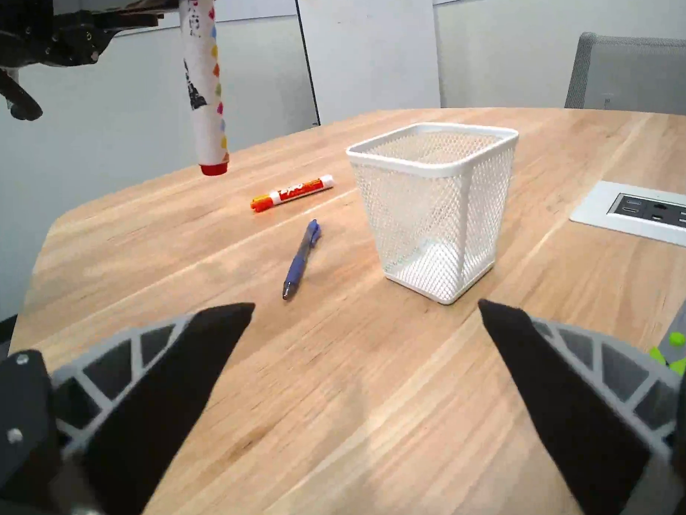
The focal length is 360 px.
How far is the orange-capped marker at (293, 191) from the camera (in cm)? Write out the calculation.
True size ≈ 12.0 cm
Opposite edges: (251, 206), (333, 178)
Apparent size = √((333 − 251)² + (206 − 178)²) = 87 px
Distance from the camera = focal length × true size / apparent size = 360 × 12.0 / 87 = 49.7 cm
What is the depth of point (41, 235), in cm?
153.2
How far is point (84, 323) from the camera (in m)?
0.29
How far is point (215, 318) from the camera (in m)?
0.09
